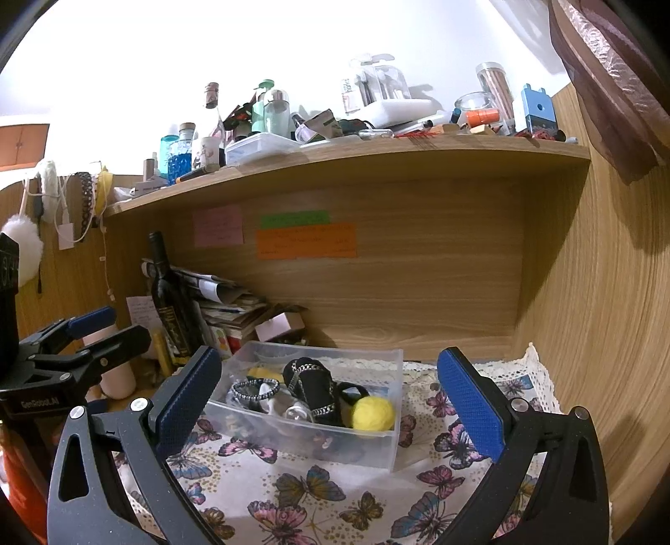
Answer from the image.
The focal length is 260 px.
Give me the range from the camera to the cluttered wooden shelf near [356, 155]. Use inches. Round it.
9
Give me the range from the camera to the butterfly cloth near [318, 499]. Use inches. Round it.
8
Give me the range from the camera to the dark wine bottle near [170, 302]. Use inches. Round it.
15
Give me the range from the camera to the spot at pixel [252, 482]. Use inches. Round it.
9
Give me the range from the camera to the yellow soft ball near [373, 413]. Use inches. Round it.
9
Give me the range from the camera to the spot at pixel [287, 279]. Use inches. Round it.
20
